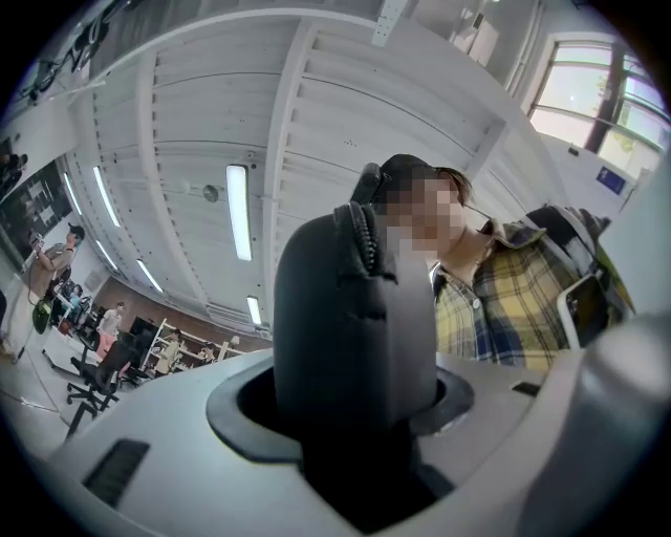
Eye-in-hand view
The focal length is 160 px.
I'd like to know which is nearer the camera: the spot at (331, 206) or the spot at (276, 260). spot at (331, 206)
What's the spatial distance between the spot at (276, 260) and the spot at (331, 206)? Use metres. 1.28
